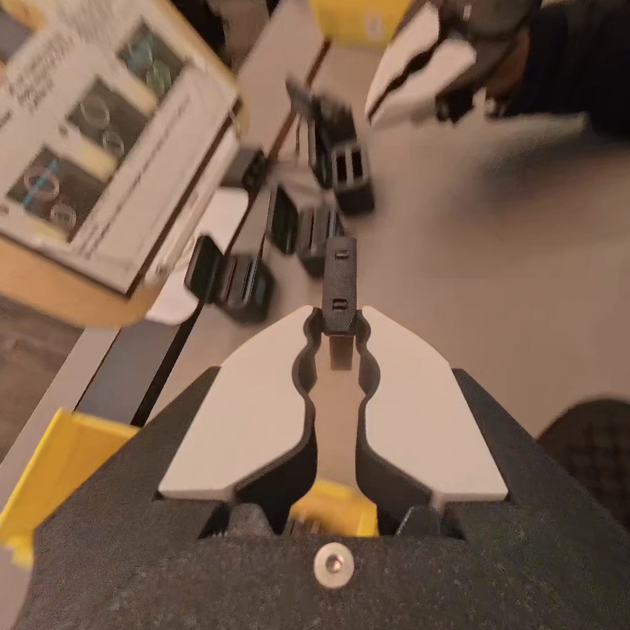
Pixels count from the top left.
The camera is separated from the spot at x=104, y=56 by 35cm.
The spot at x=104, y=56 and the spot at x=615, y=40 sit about 47cm from each other.
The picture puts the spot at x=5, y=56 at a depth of 30cm.
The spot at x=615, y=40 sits 30cm from the camera.
